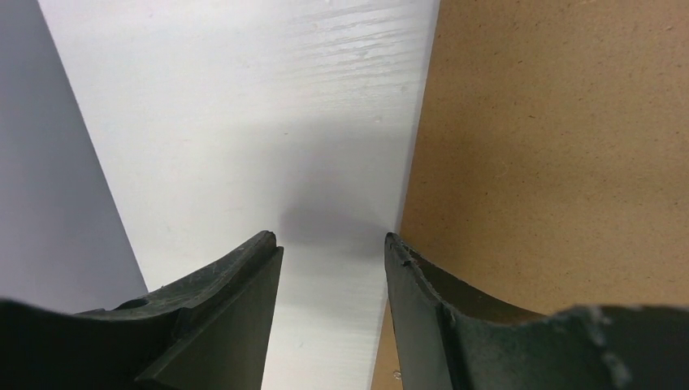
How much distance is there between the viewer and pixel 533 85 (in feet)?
0.367

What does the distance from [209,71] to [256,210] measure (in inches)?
2.39

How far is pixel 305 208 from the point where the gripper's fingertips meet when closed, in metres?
0.017

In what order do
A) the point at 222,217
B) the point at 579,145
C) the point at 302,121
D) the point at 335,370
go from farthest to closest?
the point at 335,370 → the point at 222,217 → the point at 302,121 → the point at 579,145

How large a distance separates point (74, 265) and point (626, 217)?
26.3 centimetres

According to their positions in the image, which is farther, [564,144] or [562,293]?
[562,293]

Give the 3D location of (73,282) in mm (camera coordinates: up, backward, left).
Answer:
(-47, -198, 153)

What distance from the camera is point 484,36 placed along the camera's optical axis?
11.1 cm

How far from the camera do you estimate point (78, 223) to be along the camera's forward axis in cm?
19.0

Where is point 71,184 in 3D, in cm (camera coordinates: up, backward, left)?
(0.8, -18.3, 14.2)

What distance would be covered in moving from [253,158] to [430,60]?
0.080 metres

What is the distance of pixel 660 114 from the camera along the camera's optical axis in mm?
107

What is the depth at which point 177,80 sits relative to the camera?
143 mm

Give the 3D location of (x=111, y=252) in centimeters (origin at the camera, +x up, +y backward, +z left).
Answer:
(-3.0, -19.8, 13.1)

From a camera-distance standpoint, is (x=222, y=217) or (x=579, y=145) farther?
(x=222, y=217)

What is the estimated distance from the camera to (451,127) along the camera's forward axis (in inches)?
4.86

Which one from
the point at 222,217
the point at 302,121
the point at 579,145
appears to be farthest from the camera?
the point at 222,217

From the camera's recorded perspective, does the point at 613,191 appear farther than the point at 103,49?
No

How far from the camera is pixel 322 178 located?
145 millimetres

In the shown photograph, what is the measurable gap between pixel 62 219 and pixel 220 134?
11.4 centimetres

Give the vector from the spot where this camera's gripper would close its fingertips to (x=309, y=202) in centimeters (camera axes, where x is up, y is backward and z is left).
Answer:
(1.6, -0.2, 0.9)

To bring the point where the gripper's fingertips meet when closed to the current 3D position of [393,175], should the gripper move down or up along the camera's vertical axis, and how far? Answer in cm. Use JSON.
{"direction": "up", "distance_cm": 2.6}

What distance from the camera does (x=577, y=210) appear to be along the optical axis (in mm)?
124

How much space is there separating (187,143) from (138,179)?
0.123ft

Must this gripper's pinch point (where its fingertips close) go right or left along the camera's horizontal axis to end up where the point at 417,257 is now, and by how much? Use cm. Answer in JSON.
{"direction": "right", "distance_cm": 2.8}

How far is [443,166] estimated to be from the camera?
0.425 ft

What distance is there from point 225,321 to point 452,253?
9.3 cm
